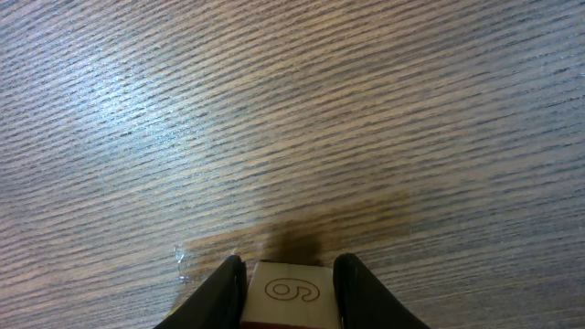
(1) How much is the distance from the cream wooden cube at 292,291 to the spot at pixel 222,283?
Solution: around 2.1 centimetres
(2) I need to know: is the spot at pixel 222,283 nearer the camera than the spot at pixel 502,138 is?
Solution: yes
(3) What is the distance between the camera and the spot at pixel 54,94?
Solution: around 10.6 centimetres
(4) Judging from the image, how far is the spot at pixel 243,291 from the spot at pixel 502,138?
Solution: around 9.5 centimetres
